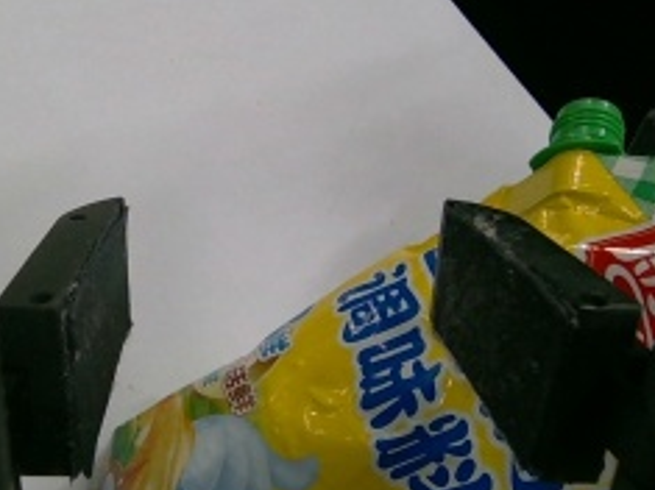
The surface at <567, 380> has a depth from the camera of 7.8 centimeters.
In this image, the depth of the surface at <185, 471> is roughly 14.9 centimeters.
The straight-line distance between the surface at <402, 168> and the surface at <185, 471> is 29.5 centimeters.
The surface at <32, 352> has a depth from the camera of 6.8 centimeters.
